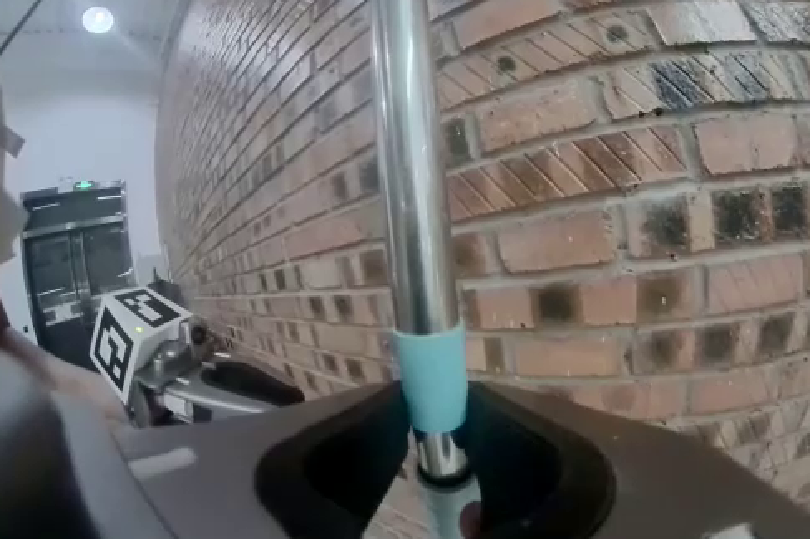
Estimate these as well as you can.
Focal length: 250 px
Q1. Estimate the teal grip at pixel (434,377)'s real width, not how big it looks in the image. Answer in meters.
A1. 0.025 m.

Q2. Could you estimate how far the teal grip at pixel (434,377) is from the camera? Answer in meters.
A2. 0.085 m.

